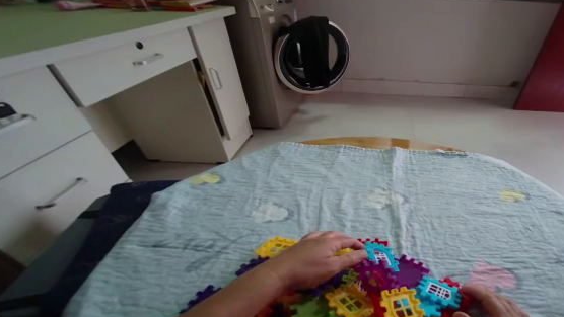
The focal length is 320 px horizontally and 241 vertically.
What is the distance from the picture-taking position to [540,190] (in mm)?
535

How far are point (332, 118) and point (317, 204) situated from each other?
1496mm

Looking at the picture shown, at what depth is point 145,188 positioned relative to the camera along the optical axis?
706 mm

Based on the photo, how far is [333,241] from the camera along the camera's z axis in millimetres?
401

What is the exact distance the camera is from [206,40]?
1.19 metres

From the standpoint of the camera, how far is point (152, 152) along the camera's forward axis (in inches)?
63.69

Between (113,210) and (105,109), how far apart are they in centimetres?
95.9

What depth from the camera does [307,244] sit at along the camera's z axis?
39.5cm

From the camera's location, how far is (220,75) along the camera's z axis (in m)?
1.30

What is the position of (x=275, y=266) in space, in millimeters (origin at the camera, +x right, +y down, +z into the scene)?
(-3, 152, 355)

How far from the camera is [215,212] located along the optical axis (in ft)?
1.97

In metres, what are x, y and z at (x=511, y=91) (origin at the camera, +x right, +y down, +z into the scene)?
(1.701, -0.679, 1.988)

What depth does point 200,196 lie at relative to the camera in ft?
2.10

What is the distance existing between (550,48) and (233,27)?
1.77 metres

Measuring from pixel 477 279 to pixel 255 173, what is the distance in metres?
0.47

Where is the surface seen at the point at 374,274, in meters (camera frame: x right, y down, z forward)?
(0.115, 0.194, 0.383)

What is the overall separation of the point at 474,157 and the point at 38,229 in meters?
0.90
